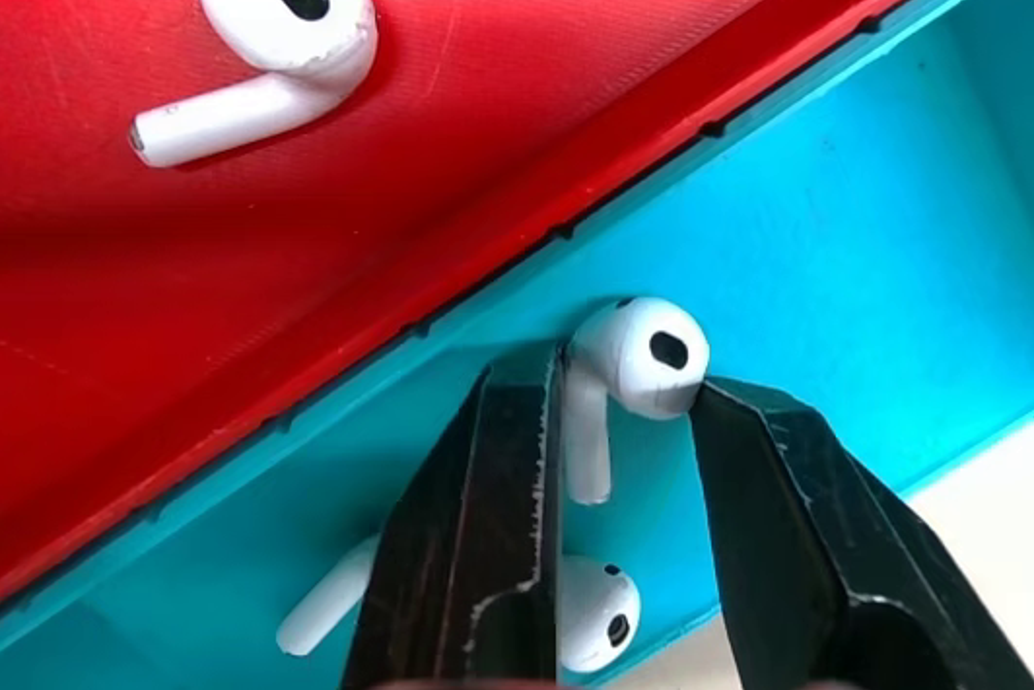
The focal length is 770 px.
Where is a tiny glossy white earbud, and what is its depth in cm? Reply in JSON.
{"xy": [597, 597], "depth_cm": 11.6}
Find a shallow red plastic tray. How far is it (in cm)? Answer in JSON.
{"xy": [576, 28], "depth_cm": 10.4}
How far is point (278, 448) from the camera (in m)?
0.082
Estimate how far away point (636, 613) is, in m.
0.117
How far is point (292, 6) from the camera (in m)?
0.085
